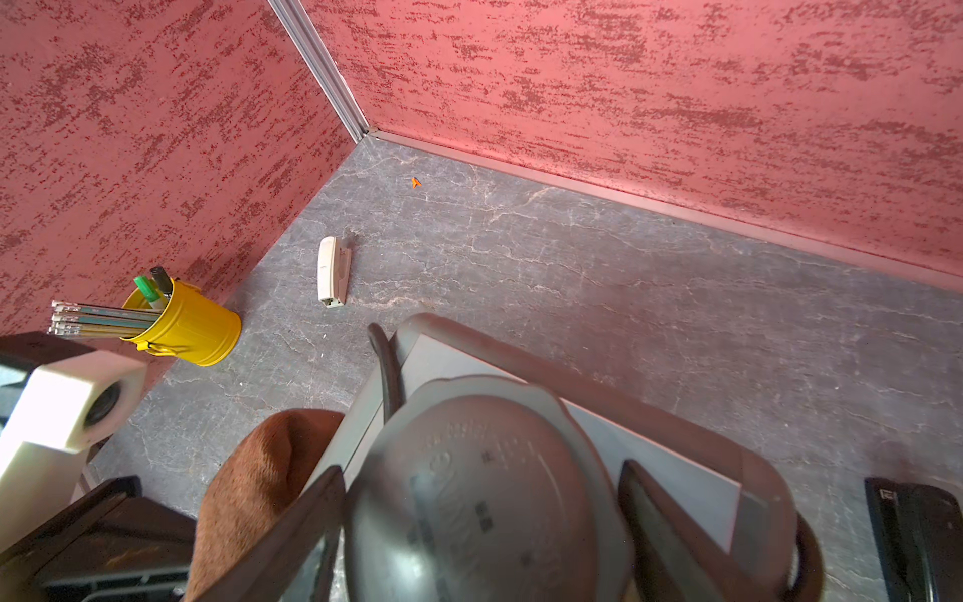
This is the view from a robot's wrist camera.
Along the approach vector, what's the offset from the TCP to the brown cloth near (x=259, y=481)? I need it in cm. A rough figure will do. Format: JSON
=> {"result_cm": 4}
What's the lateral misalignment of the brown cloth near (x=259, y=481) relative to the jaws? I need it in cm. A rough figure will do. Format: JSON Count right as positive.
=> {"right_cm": -10}
